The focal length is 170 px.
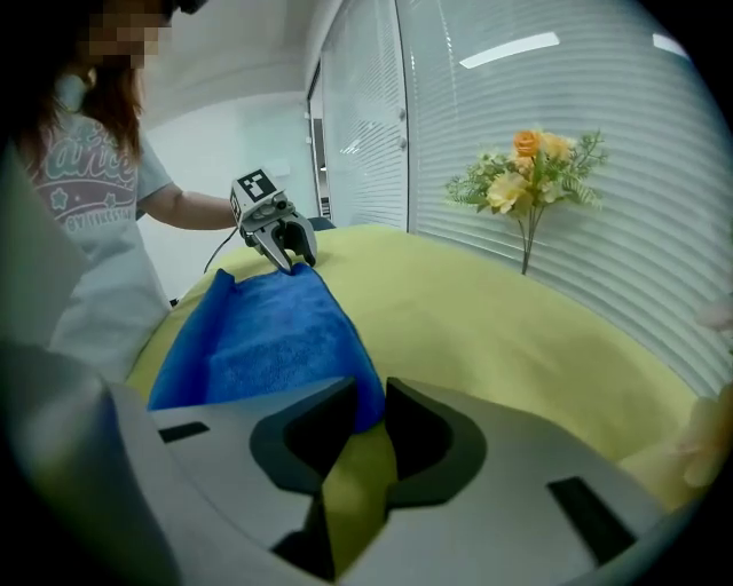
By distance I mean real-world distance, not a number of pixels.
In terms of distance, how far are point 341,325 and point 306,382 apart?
0.058m

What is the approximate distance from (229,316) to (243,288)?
0.241 ft

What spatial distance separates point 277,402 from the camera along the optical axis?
0.065 meters

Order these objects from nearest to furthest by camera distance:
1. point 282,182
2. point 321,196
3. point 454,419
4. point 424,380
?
point 454,419
point 424,380
point 282,182
point 321,196

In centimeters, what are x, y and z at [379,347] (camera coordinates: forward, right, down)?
(14.3, 0.9, 4.7)

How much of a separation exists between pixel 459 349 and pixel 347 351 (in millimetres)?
94

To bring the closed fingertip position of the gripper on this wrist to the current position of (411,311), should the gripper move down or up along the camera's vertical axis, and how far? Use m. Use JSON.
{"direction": "up", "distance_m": 0.032}

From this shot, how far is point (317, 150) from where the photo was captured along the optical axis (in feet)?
5.884

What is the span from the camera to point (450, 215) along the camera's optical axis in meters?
0.389

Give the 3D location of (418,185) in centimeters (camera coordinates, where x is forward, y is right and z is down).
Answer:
(45.4, 14.6, -31.5)

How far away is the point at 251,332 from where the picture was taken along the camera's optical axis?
0.155 m

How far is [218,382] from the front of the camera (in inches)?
4.11

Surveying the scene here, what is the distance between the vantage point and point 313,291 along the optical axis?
214mm

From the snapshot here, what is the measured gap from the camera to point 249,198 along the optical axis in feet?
0.749

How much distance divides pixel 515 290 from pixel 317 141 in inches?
102.55

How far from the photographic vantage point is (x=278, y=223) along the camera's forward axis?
28.2 cm

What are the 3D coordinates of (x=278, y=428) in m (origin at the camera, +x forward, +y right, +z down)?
(0.047, -0.032, 0.048)

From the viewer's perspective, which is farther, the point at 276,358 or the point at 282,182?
the point at 282,182

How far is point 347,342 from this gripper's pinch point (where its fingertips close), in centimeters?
3.8

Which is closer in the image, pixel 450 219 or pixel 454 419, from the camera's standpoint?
pixel 454 419

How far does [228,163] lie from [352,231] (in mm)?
2306

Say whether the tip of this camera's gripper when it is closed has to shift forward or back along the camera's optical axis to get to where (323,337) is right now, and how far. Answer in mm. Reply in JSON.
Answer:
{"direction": "forward", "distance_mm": 40}

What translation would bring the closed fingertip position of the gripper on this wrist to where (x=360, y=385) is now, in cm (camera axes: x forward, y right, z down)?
(0.5, 0.1, 1.1)

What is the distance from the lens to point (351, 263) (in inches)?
12.34

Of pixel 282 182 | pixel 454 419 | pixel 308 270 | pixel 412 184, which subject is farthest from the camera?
pixel 282 182

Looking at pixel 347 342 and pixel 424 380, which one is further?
pixel 347 342

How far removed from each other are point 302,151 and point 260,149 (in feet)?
1.738
